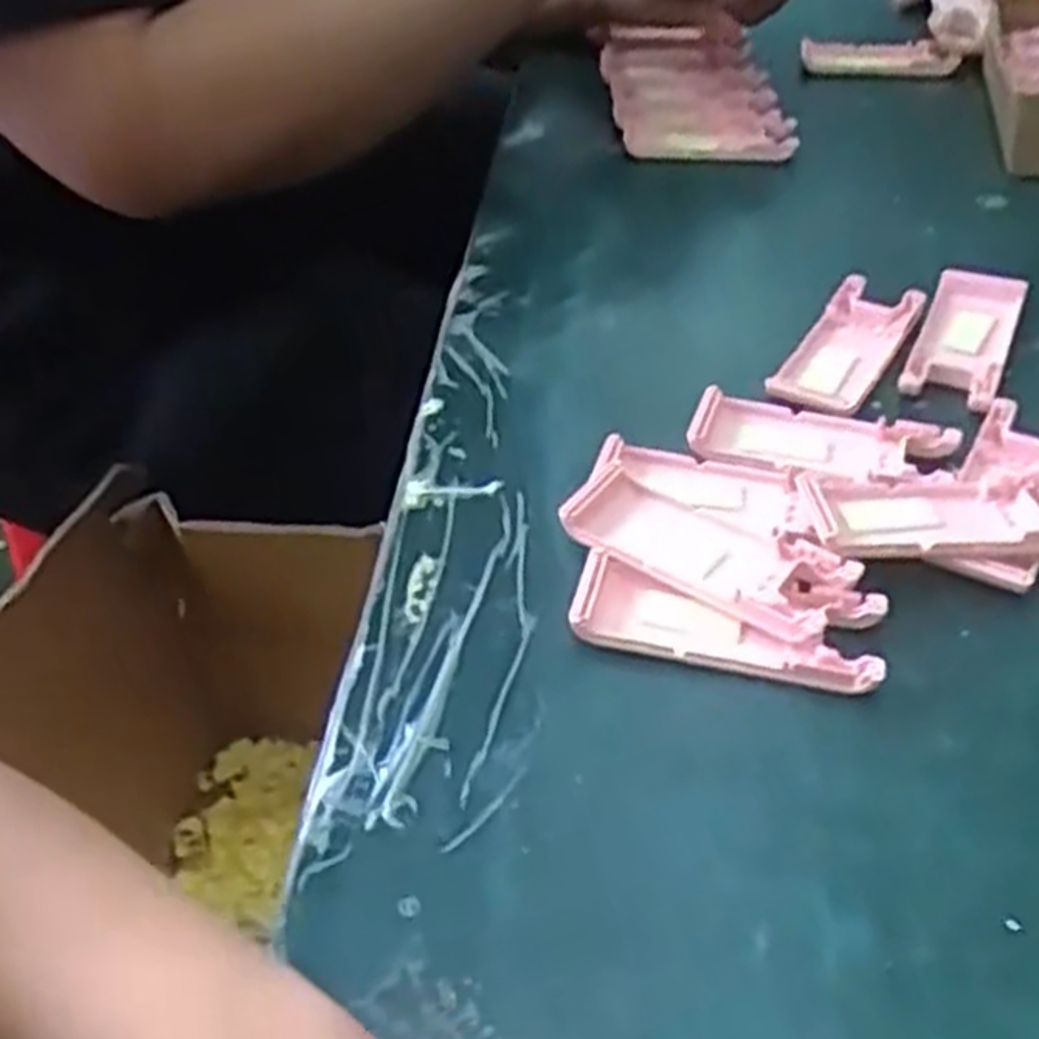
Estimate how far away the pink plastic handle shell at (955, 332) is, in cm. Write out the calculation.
Edge pixels: (1013, 278), (972, 411)
Real span ≈ 6.5 cm
Apparent span = sqrt((1013 - 972)^2 + (411 - 278)^2) = 139 px
Focal length ≈ 1100 px
Depth = focal length * real span / apparent span = 1100 * 6.5 / 139 = 51.4 cm
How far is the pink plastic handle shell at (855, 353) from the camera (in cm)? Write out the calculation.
Edge pixels: (910, 289), (823, 412)
Real span ≈ 6.9 cm
Apparent span = sqrt((910 - 823)^2 + (412 - 289)^2) = 151 px
Depth = focal length * real span / apparent span = 1100 * 6.9 / 151 = 50.3 cm
